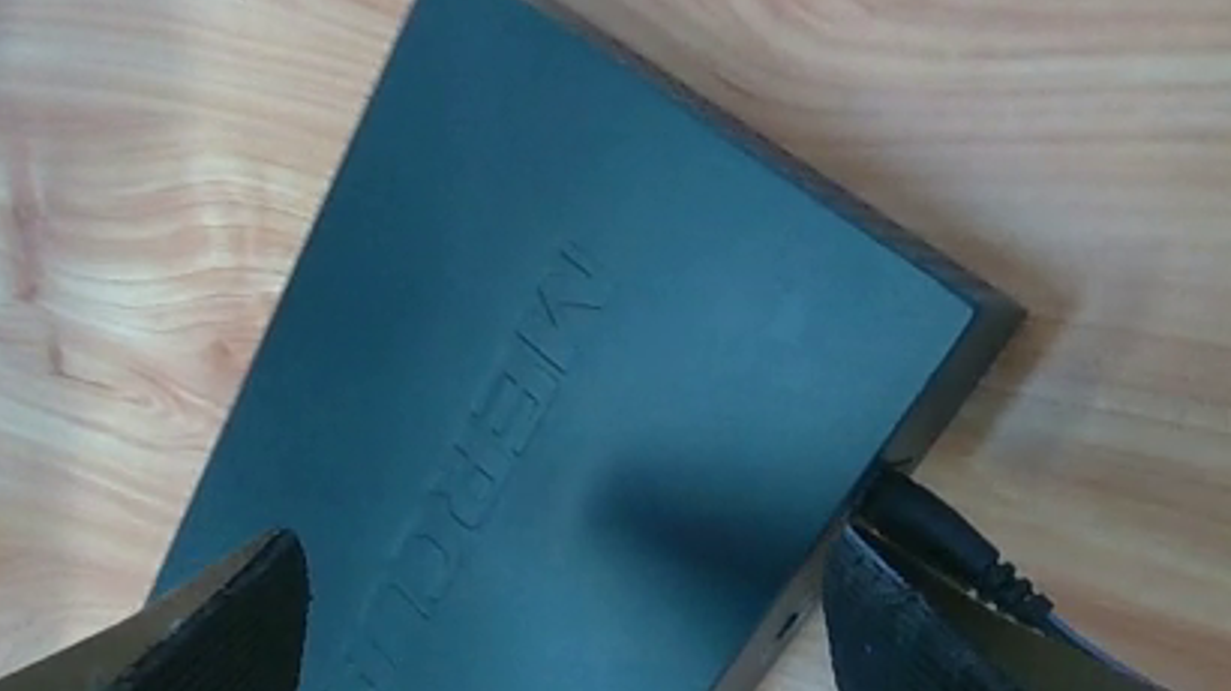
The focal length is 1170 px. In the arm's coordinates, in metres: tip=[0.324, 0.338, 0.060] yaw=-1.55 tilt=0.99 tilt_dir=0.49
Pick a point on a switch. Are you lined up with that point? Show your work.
Switch: pixel (589, 392)
Spot straight below the gripper: (637, 558)
Error right in the picture ≈ -0.007 m
Error up in the picture ≈ 0.023 m
Picture right, in the arm's axes = (cos(yaw), sin(yaw)) = (cos(-1.55), sin(-1.55)) = (0.021, -1.000)
Picture up, in the arm's axes = (-sin(yaw), cos(yaw)) = (1.000, 0.021)
Move = error right * picture right + error up * picture up = -0.007 * (0.021, -1.000) + 0.023 * (1.000, 0.021) = (0.023, 0.007) m
Target = tip + move = (0.324, 0.338) + (0.023, 0.007) = (0.347, 0.345) m
Length of the move = sqrt(0.023^2 + 0.007^2) = 0.024 m
Lined up (within 0.02 m)? 0.024 >= 0.02, so no
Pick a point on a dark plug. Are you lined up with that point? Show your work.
Dark plug: pixel (941, 536)
Spot straight below the gripper: (637, 558)
Error right in the picture ≈ 0.040 m
Error up in the picture ≈ 0.004 m
Picture right, in the arm's axes = (cos(yaw), sin(yaw)) = (cos(-1.55), sin(-1.55)) = (0.021, -1.000)
Picture up, in the arm's axes = (-sin(yaw), cos(yaw)) = (1.000, 0.021)
Move = error right * picture right + error up * picture up = 0.040 * (0.021, -1.000) + 0.004 * (1.000, 0.021) = (0.005, -0.040) m
Target = tip + move = (0.324, 0.338) + (0.005, -0.040) = (0.329, 0.298) m
Length of the move = sqrt(0.005^2 + (-0.040)^2) = 0.040 m
Lined up (within 0.02 m)? 0.040 >= 0.02, so no
